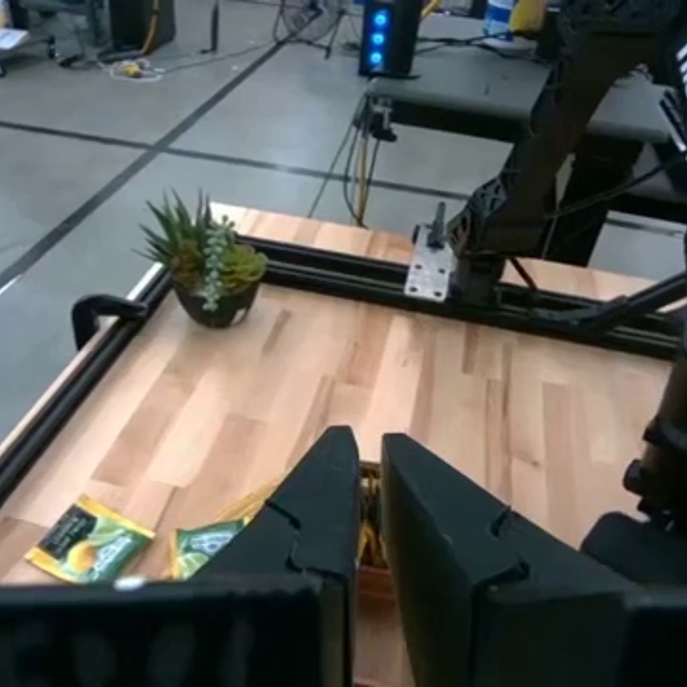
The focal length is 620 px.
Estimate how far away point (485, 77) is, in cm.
103.5
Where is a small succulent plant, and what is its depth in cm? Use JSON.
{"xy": [214, 264], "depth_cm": 66.3}
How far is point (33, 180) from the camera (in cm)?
280.2
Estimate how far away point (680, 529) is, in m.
0.394
